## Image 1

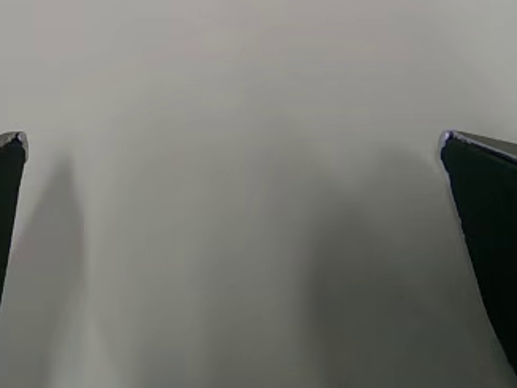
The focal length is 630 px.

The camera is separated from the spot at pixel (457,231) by 10 centimetres.
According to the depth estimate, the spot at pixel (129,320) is 10 centimetres from the camera.
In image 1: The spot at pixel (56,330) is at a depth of 10 centimetres.
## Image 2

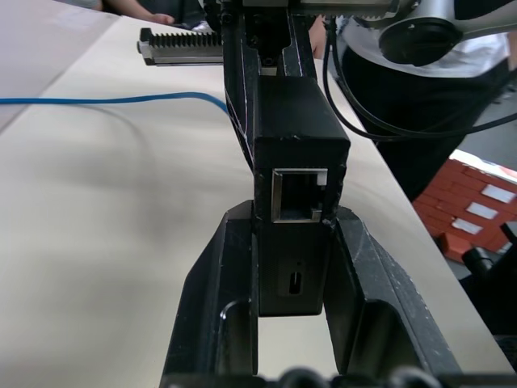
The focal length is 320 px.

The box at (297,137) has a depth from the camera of 7 centimetres.
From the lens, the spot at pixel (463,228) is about 130 centimetres away.
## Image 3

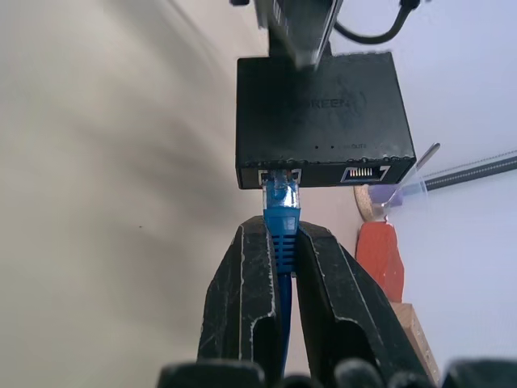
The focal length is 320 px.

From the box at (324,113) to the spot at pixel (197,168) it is 12 centimetres.
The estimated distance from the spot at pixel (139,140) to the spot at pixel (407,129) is 14 centimetres.
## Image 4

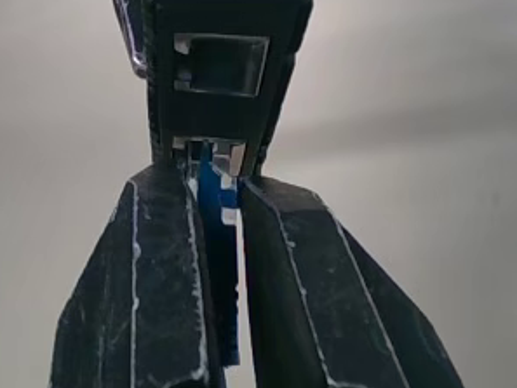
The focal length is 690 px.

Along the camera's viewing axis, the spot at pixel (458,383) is 7 centimetres out.
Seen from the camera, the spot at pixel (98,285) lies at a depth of 7 centimetres.
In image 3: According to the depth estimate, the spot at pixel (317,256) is 7 centimetres from the camera.
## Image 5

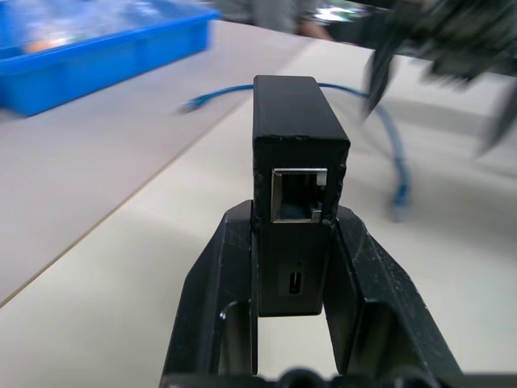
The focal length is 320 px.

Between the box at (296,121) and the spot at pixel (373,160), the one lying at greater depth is the spot at pixel (373,160).
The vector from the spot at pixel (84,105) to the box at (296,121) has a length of 36 centimetres.
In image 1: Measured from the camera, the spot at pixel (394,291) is 10 centimetres away.
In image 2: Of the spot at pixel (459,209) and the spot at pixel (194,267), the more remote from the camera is the spot at pixel (459,209).
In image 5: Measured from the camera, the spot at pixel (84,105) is 35 centimetres away.
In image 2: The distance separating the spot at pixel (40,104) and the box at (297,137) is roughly 35 centimetres.
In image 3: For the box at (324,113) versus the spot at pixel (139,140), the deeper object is the spot at pixel (139,140).
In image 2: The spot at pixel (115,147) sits 29 centimetres from the camera.
